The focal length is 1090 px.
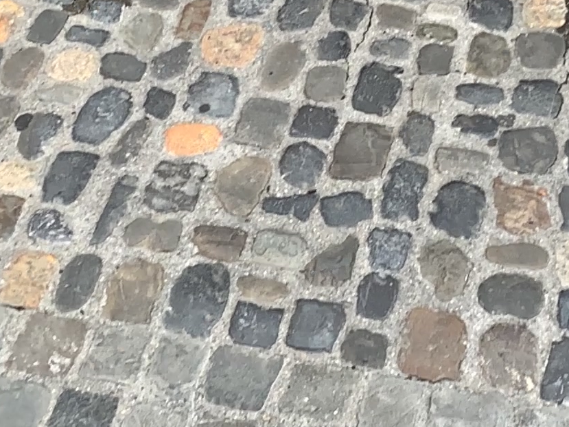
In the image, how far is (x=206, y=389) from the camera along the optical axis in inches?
65.1

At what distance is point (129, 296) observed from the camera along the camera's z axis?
177cm

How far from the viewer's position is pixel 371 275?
69.2 inches

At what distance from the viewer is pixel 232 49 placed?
210 cm

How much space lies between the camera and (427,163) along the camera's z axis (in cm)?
190

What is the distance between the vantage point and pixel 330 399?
163 cm

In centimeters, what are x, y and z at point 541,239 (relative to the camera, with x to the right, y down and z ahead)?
(42, 4, 178)

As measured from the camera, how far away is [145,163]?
1.94 metres

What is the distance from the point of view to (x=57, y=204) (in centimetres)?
189

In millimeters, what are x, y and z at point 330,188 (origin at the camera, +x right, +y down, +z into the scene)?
(78, -43, 1869)

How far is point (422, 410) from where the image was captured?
1.61 m
